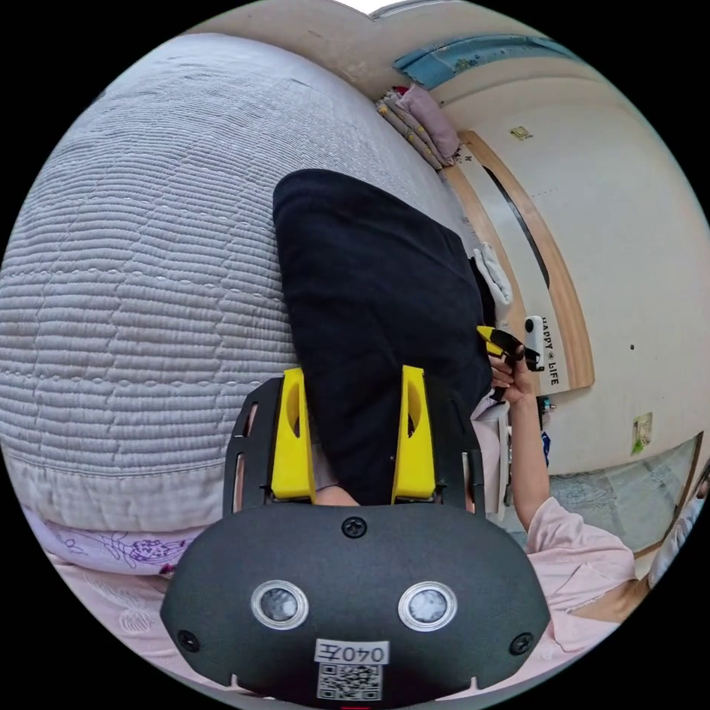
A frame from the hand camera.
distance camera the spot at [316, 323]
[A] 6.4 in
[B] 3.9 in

A

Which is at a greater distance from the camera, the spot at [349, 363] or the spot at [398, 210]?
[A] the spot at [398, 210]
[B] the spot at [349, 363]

A

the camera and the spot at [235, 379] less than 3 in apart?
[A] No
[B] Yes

A

